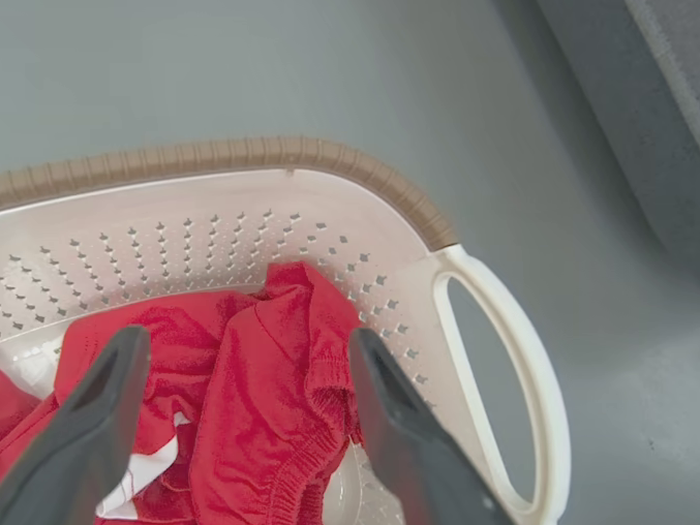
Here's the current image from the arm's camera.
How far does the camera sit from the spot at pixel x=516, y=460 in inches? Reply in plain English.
About 13.9in from the camera.
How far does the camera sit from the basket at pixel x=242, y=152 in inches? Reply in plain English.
About 7.2in from the camera.
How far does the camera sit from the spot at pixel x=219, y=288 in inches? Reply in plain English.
About 11.0in from the camera.
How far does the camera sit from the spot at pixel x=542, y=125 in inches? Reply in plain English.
About 17.4in from the camera.
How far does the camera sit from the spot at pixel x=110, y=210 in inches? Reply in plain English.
About 7.2in from the camera.
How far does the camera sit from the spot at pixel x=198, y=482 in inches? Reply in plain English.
About 8.7in from the camera.
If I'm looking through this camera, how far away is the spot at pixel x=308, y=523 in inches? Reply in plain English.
About 9.5in from the camera.
